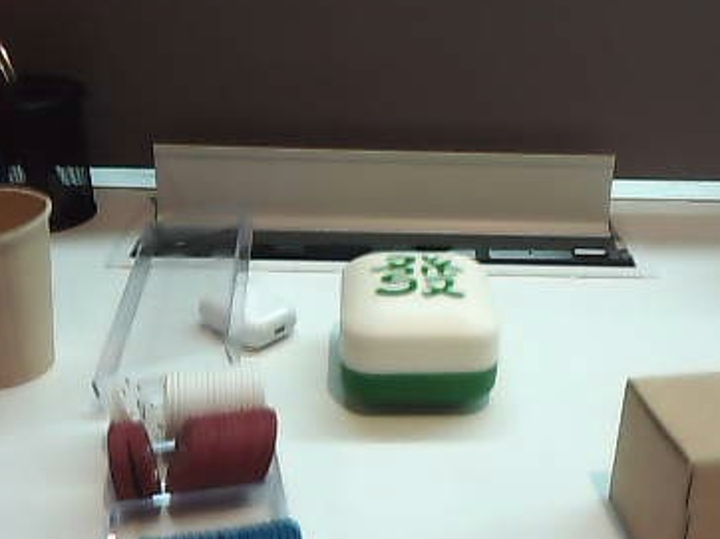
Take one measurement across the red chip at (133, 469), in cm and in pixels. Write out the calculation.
True span: about 3.5 cm
Opposite edges: (125, 420), (138, 498)
Apparent span = sqrt((138 - 125)^2 + (498 - 420)^2) = 79 px
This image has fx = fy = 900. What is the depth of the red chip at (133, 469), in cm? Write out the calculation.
Distance = focal length * true span / apparent span = 900 * 3.5 / 79 = 39.9 cm
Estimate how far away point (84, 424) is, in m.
0.479
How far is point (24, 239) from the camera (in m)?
0.474
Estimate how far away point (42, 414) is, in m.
0.485
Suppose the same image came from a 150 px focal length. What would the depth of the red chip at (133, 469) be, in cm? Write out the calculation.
Distance = focal length * true span / apparent span = 150 * 3.5 / 79 = 6.6 cm
